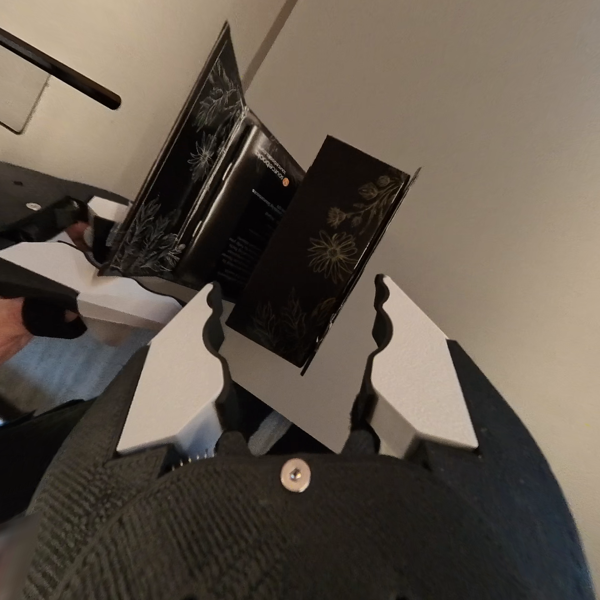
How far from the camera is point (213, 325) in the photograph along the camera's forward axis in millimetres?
104

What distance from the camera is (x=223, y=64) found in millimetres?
120

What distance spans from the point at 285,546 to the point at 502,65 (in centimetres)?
37.3

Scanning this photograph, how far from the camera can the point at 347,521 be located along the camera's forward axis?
0.145ft

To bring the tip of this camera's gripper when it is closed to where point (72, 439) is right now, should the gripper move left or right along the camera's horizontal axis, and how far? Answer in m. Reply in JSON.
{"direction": "left", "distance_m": 0.053}

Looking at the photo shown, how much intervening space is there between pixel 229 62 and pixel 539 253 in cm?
28.3

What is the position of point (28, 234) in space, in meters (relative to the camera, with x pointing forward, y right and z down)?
(0.137, -0.147, -0.035)

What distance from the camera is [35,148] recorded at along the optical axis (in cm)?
34.9

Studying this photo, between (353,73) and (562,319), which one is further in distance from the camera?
(353,73)

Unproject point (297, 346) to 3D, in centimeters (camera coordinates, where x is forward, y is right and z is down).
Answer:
(14.7, -0.2, 2.7)

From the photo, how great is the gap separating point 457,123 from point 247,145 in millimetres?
212

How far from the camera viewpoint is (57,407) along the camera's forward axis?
22.6 cm

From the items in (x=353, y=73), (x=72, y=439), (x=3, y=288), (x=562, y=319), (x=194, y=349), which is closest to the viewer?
(x=72, y=439)

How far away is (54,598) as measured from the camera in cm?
3.7

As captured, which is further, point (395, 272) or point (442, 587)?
point (395, 272)

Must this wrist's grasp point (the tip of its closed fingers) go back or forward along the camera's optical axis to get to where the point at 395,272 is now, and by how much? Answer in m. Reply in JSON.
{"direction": "forward", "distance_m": 0.093}

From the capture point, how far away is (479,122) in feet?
0.774

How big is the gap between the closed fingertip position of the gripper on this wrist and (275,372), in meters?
0.141

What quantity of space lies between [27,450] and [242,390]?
8.34 inches

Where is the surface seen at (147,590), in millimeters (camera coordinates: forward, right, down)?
(37, -23, 43)

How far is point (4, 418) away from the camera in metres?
1.128

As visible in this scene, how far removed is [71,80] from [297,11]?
316 mm

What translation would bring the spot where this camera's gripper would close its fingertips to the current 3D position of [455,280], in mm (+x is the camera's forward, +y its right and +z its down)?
(85, 148, -6)

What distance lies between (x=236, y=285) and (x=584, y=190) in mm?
315

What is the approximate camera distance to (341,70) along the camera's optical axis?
252mm

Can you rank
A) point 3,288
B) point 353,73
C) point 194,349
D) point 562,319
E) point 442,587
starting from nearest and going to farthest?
point 442,587 < point 194,349 < point 3,288 < point 562,319 < point 353,73
